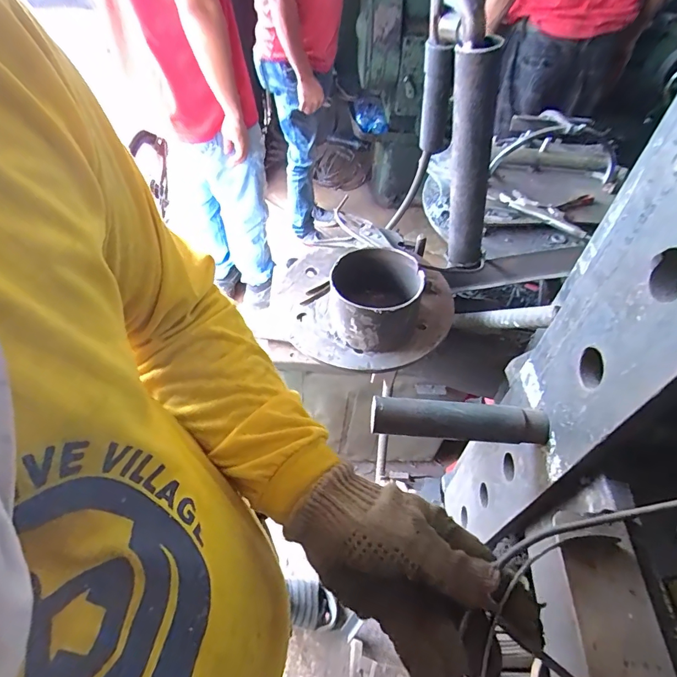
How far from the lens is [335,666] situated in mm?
1007

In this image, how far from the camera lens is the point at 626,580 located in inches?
10.77

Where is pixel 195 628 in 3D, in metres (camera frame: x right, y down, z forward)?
(-0.072, 0.147, 0.215)

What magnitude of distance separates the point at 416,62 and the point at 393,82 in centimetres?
22.3

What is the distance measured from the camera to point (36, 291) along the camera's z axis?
0.155m

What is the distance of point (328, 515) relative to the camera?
0.282 m

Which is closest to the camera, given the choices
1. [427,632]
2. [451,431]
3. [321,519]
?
[427,632]

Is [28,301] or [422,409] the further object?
[422,409]

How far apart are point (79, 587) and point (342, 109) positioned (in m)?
2.377

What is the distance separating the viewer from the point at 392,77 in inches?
67.92

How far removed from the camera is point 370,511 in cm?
27.8

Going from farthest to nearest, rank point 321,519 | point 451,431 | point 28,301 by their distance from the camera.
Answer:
point 451,431
point 321,519
point 28,301

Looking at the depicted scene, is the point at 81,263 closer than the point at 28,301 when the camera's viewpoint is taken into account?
No

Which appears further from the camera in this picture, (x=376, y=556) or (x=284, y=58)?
(x=284, y=58)

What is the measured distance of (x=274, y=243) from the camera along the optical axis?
2.260 m

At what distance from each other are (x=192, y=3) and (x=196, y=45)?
0.262 feet

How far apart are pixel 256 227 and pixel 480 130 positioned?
1.042 metres

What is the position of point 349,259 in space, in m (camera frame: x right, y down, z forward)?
(0.014, -0.101, 0.547)

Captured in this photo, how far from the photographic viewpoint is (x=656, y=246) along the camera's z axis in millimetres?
260

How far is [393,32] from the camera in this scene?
146.3 centimetres

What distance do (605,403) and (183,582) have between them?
0.291 meters

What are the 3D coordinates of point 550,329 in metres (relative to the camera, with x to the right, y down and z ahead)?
(0.194, -0.008, 0.390)

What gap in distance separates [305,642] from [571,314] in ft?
3.454
